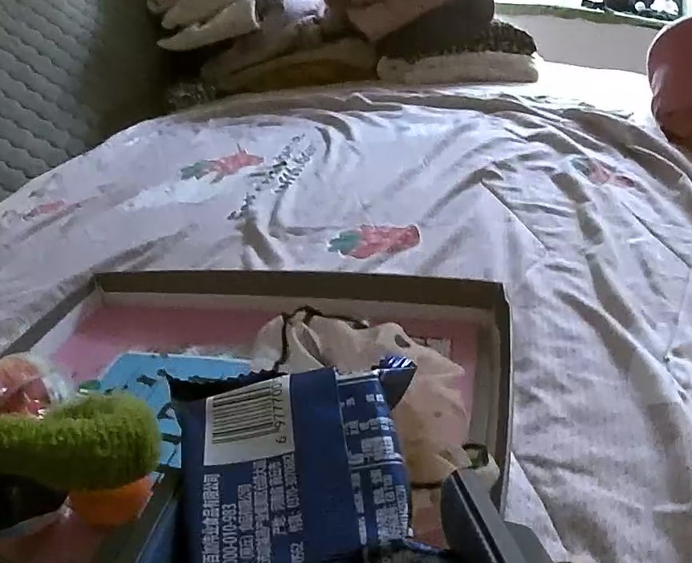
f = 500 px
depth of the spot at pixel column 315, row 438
10.3cm
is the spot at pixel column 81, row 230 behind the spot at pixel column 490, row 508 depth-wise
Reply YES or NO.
YES
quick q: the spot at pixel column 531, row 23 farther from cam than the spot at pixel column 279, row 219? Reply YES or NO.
YES
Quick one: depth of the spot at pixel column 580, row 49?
228.7cm
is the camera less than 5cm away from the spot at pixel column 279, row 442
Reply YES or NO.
NO
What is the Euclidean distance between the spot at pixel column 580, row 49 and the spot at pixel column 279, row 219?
260.1cm
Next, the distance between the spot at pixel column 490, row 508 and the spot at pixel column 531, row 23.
283.7cm
